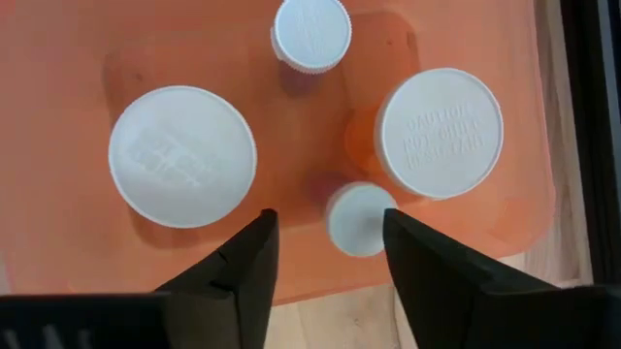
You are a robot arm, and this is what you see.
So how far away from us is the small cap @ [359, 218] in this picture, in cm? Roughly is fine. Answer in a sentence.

From the viewpoint of this photo, the small cap @ [359, 218] is 11 centimeters away.

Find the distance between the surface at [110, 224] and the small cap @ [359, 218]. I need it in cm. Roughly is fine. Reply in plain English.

Straight-line distance, the surface at [110, 224] to the small cap @ [359, 218]: 13 centimeters.

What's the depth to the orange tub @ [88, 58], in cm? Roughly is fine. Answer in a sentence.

The distance from the camera to the orange tub @ [88, 58] is 15 centimeters.

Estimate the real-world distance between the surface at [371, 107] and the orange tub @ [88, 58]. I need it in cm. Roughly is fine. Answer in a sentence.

A straight line from the surface at [371, 107] to the orange tub @ [88, 58] would be 14 centimeters long.

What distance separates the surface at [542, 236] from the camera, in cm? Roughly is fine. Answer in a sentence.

The distance between the camera and the surface at [542, 236] comes out to 19 centimeters.

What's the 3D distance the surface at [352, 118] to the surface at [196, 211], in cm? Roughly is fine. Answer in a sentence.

In the real scene, the surface at [352, 118] and the surface at [196, 211] are separated by 10 centimeters, point to point.

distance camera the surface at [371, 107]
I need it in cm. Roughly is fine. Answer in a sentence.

From the lens, the surface at [371, 107] is about 17 centimeters away.

